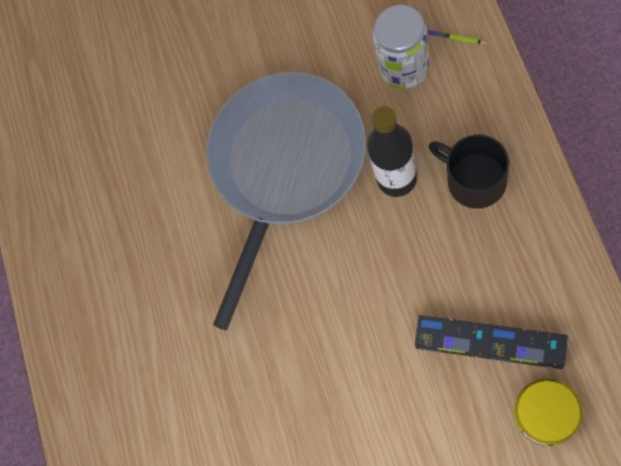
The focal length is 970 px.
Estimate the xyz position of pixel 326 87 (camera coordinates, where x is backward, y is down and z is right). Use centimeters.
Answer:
(-145.4, -21.8, 2.4)

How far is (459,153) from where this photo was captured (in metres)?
1.400

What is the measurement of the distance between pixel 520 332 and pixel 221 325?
0.404 metres

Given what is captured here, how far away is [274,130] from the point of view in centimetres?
148.5

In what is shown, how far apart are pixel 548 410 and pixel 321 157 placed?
1.594 ft

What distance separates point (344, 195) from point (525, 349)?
328 millimetres

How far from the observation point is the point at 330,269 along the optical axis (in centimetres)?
141.5

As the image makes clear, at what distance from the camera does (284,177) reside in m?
1.461

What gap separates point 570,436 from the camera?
127.0 cm

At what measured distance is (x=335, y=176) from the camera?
4.753 feet

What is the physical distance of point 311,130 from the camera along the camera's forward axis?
1475mm

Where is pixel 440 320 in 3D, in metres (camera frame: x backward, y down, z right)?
(-1.330, 0.120, 0.177)

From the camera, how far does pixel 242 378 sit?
1.390 meters

